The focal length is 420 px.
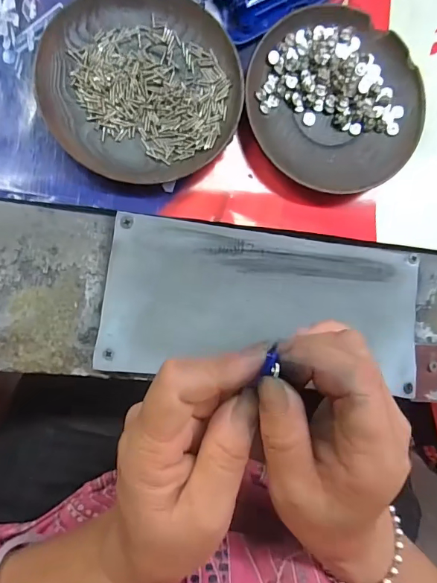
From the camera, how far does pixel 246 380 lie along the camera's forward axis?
0.176 metres

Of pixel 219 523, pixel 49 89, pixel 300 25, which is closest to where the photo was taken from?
pixel 219 523

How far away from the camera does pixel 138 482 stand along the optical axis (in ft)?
0.591

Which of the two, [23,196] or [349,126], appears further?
[349,126]

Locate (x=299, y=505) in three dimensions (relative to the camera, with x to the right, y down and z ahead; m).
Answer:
(0.036, 0.095, 0.190)

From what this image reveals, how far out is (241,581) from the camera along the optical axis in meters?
0.243

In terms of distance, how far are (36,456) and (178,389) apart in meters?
0.221

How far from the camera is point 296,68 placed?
0.850 ft

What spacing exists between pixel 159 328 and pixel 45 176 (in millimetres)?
113

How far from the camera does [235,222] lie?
0.853ft

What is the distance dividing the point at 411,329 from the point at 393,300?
2.3 cm

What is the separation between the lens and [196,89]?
25.4 centimetres

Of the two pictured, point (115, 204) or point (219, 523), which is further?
point (115, 204)

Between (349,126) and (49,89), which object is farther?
(349,126)

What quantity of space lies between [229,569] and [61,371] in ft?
0.498

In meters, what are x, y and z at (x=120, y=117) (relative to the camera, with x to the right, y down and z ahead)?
(-0.059, -0.104, 0.248)

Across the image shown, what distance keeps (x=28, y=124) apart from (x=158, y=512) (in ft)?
0.727

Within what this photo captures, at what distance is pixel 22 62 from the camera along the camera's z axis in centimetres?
24.6

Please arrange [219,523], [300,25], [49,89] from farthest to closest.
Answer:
[300,25], [49,89], [219,523]

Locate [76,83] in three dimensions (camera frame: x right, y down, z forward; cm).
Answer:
(-8.3, -12.2, 24.2)

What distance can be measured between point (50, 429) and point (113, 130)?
23.3 centimetres

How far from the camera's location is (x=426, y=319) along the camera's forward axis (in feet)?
0.941

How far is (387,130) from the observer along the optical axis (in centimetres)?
27.3
